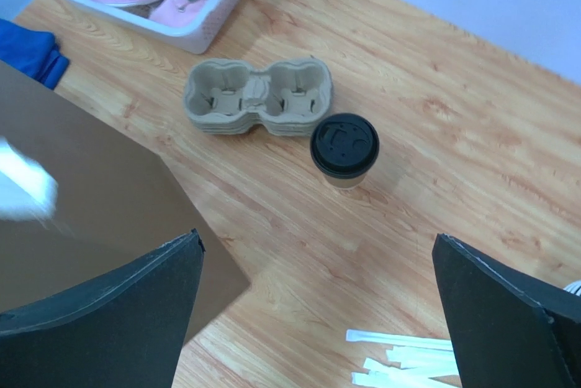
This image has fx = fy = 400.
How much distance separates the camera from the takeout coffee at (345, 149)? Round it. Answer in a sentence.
Its depth is about 50 centimetres.
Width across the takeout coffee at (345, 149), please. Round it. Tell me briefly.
Close to 9 centimetres.
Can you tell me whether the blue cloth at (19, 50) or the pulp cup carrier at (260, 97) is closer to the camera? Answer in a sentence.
The pulp cup carrier is closest.
